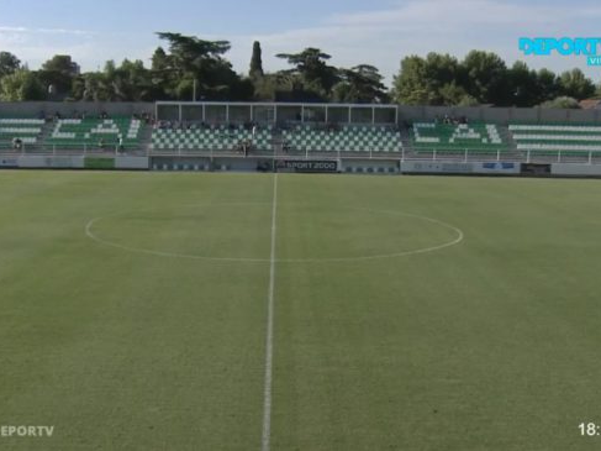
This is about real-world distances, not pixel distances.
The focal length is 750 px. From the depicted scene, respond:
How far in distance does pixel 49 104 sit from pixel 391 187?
3665 centimetres

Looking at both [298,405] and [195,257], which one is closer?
[298,405]

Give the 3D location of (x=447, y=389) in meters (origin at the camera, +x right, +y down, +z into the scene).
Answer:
(1.96, 2.19, 10.12)

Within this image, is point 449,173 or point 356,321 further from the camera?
point 449,173

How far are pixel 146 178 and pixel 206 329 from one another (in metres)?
32.6

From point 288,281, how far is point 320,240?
5349 mm

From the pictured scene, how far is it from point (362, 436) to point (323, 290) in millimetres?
6943

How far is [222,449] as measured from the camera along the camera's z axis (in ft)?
27.1

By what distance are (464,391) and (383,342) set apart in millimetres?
2211

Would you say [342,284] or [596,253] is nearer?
[342,284]

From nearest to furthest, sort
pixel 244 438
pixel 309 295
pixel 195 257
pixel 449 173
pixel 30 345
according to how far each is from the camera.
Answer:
pixel 244 438 → pixel 30 345 → pixel 309 295 → pixel 195 257 → pixel 449 173

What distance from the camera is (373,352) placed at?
1159 cm

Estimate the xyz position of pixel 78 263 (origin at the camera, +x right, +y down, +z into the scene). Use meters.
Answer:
(-5.31, 0.92, 17.80)

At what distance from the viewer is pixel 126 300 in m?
14.4

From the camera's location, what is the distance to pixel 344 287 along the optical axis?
52.1 ft

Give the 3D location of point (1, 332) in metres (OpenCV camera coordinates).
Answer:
(-4.90, 1.76, 12.16)

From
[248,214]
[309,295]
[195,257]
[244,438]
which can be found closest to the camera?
[244,438]

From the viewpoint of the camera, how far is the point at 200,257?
18.8 meters

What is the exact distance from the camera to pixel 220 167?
5465cm

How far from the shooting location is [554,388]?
1026cm

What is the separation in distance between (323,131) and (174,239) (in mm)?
42007

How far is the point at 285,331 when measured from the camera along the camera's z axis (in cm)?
1256

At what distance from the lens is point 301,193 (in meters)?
36.2
